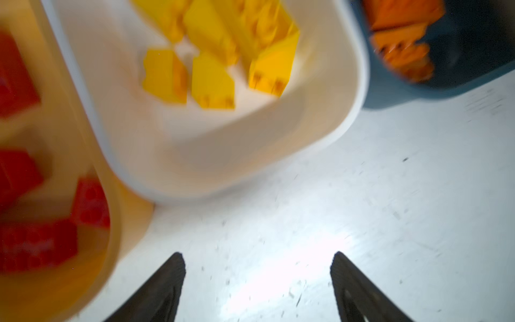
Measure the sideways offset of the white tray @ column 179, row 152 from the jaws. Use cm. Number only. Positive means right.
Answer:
-6.8
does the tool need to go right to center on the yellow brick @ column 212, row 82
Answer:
nope
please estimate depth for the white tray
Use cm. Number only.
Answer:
16.2
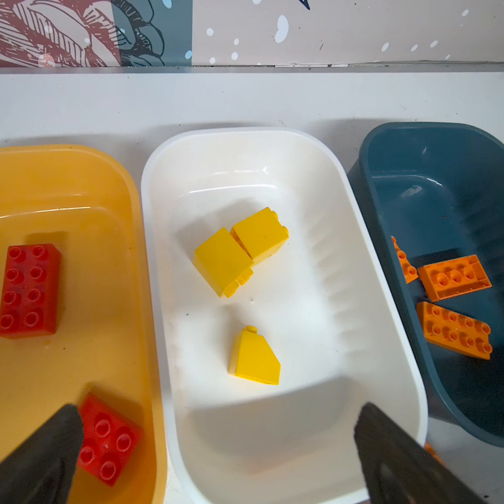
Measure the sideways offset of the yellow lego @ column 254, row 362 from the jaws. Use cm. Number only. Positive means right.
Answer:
2.7
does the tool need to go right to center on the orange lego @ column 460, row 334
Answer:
yep
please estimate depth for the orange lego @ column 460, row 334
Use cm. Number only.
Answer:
26.0
